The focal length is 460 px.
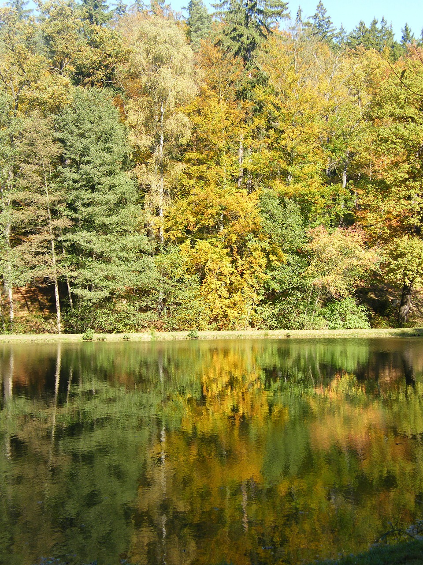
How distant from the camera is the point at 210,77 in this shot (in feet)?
111

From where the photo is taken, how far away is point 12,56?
3319cm

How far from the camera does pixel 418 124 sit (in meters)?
27.2

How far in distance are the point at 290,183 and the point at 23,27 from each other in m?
27.3

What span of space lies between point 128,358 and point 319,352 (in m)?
7.78

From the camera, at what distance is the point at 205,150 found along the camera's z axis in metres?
32.7

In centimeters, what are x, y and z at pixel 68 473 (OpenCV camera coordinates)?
(-212, 283, 676)

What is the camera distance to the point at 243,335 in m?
25.1

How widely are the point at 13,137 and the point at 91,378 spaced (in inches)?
855

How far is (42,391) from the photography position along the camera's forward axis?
1234 cm

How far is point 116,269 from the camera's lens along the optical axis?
25.9 meters

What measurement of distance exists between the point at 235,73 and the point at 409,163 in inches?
566

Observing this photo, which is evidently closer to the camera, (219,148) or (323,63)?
(219,148)

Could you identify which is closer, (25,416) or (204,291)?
(25,416)

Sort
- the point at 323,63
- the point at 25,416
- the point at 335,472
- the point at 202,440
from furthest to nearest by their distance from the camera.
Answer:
the point at 323,63
the point at 25,416
the point at 202,440
the point at 335,472

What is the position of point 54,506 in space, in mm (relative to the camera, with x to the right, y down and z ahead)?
(-1986, 2822, 5762)

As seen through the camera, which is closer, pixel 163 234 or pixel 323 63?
pixel 163 234

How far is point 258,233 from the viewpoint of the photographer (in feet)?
96.8

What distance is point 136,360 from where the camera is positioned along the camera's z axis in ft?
56.3

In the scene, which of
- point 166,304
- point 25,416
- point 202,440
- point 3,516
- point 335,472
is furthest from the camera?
point 166,304

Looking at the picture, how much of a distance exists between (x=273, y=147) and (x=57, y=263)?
16577 mm

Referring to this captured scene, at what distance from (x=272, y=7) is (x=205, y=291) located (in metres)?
24.9

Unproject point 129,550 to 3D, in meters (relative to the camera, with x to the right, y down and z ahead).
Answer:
(-0.85, 2.79, 4.75)
